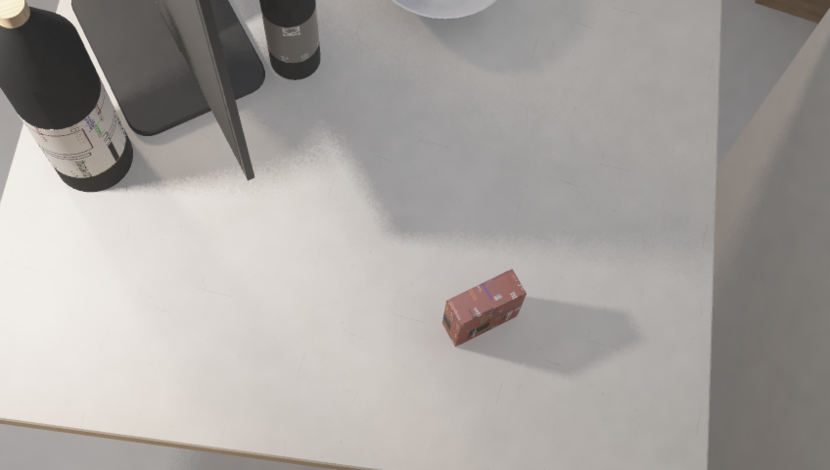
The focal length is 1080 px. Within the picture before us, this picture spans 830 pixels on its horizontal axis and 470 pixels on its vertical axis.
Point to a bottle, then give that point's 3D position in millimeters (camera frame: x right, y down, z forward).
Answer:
[61,97], at (-333, -130, 1020)

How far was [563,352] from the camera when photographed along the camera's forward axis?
1164mm

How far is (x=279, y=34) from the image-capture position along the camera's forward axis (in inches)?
46.52

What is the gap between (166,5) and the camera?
1.039 m

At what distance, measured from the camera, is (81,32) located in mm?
1285

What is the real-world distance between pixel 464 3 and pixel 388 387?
48.0 cm

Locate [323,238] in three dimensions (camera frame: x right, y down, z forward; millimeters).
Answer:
(-102, 4, 1202)

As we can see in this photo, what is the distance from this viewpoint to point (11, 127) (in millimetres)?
2033

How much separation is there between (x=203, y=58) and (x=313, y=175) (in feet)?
1.016

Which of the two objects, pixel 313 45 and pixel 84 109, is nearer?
pixel 84 109

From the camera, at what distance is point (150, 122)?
1.235 m

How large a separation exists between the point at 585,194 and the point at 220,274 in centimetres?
41.9

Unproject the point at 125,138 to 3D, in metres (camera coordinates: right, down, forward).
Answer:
(-0.319, -0.106, 1.193)

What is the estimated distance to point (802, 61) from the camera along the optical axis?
1.556m

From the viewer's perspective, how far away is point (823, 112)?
1439mm

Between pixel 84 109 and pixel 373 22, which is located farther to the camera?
pixel 373 22

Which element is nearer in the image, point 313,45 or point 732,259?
point 313,45

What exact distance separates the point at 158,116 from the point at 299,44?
18.6cm
